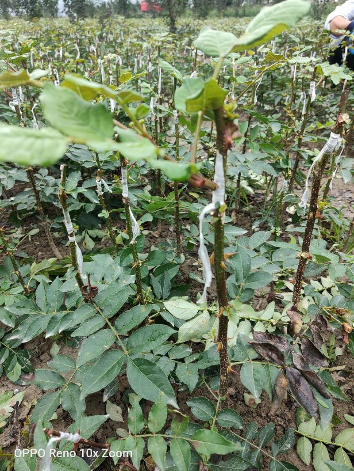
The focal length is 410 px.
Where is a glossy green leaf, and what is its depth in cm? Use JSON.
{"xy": [149, 381], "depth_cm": 50.9}
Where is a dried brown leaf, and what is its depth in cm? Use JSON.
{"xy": [302, 392], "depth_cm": 49.8}
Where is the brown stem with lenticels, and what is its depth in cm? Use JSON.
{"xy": [315, 204], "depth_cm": 54.7}
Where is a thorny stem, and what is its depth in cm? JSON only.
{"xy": [220, 264], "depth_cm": 42.7}
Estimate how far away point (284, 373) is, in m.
0.519
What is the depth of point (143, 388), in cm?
50.5
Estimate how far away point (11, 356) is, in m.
0.736
